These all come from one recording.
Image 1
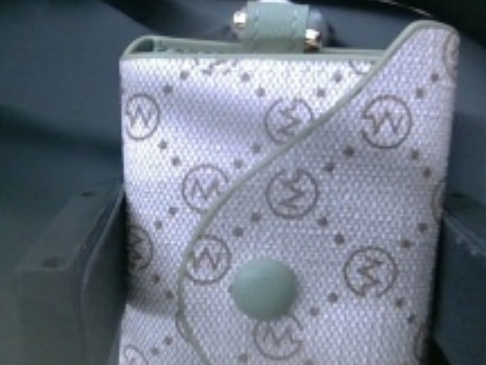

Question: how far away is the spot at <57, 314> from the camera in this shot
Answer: 6.6 cm

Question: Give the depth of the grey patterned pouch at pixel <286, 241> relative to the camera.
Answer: 8.1 cm

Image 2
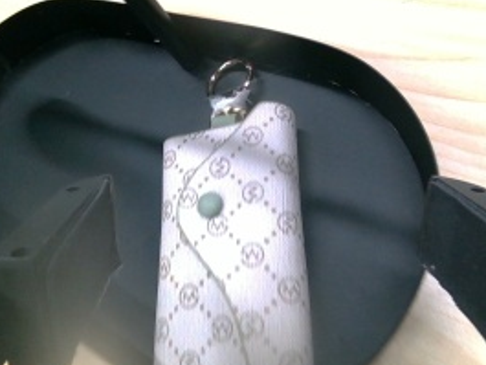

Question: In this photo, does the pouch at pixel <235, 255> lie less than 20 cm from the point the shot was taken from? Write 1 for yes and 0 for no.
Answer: 1

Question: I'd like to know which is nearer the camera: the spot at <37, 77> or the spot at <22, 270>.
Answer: The spot at <22, 270>

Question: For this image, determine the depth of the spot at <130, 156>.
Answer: 21.5 cm

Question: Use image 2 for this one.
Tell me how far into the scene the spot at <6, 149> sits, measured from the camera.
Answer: 25.2 cm

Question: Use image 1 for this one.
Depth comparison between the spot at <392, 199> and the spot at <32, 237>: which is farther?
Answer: The spot at <32, 237>

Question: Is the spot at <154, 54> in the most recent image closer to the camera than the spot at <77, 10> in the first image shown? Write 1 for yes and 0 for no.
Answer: 0

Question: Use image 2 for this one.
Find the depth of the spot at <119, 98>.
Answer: 23.3 cm

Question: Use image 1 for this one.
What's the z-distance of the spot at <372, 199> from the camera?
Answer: 7.9 cm

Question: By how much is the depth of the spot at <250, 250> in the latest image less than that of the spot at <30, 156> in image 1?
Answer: 3.5 cm

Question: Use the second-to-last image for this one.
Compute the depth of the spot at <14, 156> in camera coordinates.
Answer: 19.0 cm

